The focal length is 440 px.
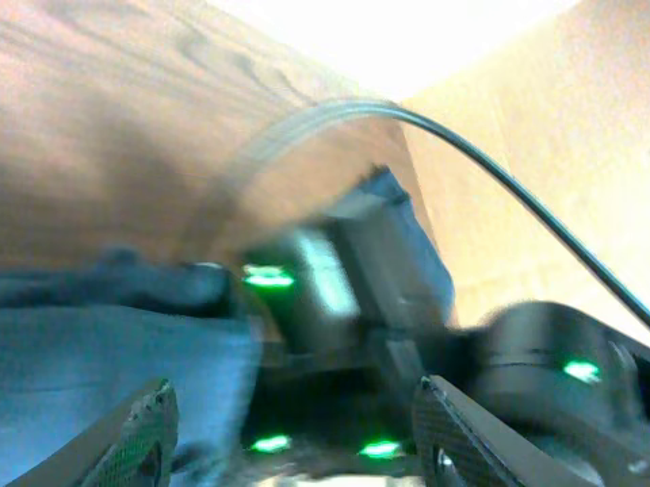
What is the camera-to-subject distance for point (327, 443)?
20.2cm

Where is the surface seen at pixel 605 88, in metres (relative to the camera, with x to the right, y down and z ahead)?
(0.457, -0.253, 0.742)

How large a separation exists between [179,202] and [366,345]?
0.272 m

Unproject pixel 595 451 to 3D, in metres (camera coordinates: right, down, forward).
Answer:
(0.082, 0.063, 0.138)

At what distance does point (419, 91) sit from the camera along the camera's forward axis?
0.888m

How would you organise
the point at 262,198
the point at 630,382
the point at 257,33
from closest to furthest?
1. the point at 630,382
2. the point at 262,198
3. the point at 257,33

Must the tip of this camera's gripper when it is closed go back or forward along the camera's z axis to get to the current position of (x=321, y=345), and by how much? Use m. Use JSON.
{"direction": "forward", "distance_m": 0.087}

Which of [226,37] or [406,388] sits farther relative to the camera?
[226,37]

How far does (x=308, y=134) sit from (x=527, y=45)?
470 millimetres

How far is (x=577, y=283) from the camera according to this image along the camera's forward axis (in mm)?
783

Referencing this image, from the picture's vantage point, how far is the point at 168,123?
0.408m

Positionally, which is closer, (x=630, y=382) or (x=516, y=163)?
(x=630, y=382)

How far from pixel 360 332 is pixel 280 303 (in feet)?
0.119

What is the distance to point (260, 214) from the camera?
18.78 inches

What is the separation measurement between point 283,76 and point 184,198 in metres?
0.276

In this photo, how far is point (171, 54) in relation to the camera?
0.435 metres

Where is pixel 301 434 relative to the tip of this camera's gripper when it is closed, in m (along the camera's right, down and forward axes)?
(-0.005, 0.057, 0.114)

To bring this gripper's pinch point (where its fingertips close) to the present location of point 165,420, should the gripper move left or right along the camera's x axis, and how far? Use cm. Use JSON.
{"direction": "left", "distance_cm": 2.6}

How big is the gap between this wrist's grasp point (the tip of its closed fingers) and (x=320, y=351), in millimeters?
89

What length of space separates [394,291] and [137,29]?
1.263 feet

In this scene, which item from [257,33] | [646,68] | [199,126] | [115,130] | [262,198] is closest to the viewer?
[115,130]

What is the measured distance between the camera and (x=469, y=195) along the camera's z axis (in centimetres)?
86.1

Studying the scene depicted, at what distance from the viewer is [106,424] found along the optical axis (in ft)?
0.227

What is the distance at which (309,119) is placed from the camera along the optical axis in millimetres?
613

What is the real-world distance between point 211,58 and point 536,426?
47.2cm

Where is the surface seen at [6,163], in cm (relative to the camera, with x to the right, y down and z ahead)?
(-21.7, -5.5, 28.3)

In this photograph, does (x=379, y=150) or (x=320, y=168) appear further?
(x=379, y=150)
